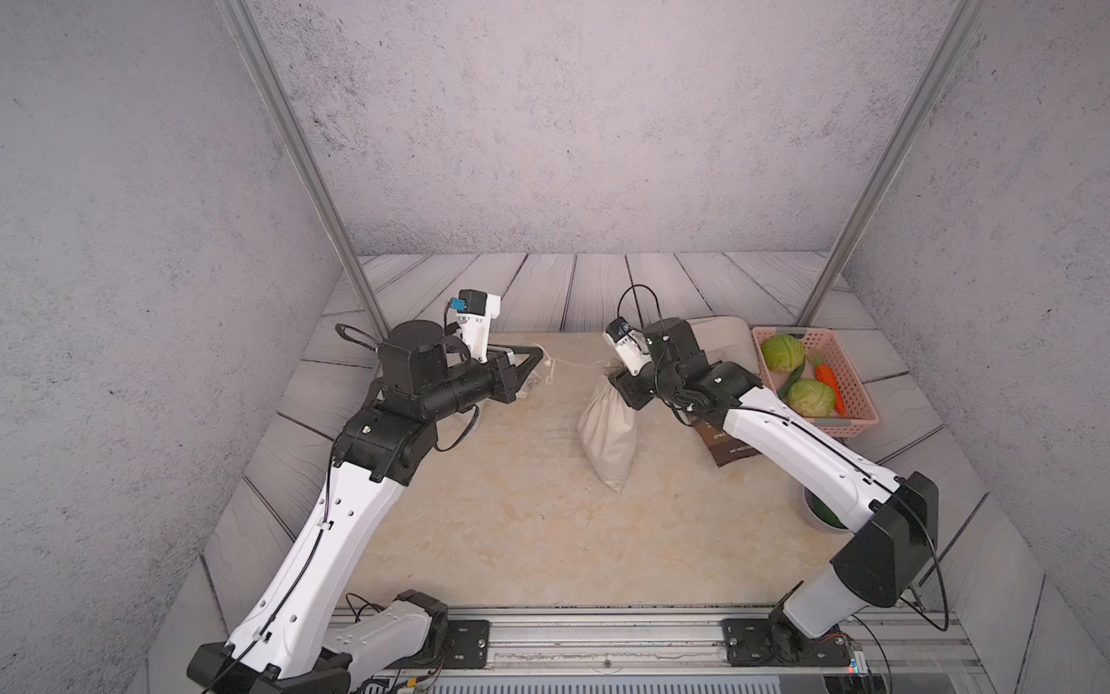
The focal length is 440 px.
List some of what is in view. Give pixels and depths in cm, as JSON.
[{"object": "orange carrot", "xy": [824, 373], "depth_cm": 110.4}, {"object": "green cucumber", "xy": [795, 374], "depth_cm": 111.8}]
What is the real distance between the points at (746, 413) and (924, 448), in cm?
57.9
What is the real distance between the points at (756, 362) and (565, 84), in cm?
75.6
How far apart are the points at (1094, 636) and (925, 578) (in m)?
0.272
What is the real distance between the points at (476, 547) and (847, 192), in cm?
109.5
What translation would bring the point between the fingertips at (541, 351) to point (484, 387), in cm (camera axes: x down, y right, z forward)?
4.9, -6.7, -8.1
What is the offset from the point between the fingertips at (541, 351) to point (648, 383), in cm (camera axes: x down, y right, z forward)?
4.8, 16.4, 4.5
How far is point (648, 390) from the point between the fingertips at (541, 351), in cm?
18.3
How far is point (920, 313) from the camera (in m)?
0.847
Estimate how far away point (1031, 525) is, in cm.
64.7
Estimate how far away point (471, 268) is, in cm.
111.4
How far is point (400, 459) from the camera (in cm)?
45.0
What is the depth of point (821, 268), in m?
1.107
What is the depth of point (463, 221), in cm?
102.0
